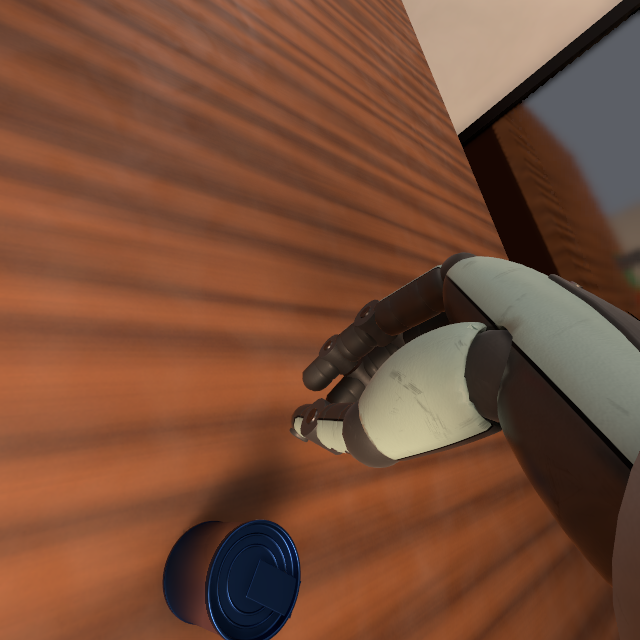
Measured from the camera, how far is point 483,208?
68.7cm

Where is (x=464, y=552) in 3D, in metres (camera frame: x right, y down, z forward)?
(0.120, 0.193, 0.315)

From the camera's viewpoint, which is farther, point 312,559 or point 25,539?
point 312,559

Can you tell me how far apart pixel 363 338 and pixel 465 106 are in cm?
118.3

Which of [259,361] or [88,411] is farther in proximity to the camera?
[259,361]

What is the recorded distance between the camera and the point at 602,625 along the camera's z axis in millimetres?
406

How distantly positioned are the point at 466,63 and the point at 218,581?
133.0 centimetres

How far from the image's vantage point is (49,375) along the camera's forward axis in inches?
7.17

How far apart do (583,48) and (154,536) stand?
43.17 inches

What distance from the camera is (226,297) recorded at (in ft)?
0.86

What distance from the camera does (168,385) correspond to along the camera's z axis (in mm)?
216

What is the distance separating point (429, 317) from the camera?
0.13m

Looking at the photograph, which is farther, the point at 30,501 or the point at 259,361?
the point at 259,361

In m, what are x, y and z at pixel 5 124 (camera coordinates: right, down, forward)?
(-0.177, -0.110, 0.214)

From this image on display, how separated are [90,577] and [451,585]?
25.6 centimetres

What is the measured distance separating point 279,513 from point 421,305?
0.17 metres

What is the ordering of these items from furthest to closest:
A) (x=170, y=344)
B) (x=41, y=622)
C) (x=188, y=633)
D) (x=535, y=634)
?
(x=535, y=634) → (x=170, y=344) → (x=188, y=633) → (x=41, y=622)

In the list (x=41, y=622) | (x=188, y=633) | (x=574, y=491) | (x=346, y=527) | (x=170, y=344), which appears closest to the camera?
(x=574, y=491)

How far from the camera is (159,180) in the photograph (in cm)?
26.5

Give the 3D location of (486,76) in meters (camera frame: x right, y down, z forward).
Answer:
(0.453, -0.662, 1.033)

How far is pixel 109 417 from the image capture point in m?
0.19

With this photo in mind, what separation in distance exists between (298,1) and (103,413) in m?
0.60

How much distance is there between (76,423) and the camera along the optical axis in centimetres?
18.2
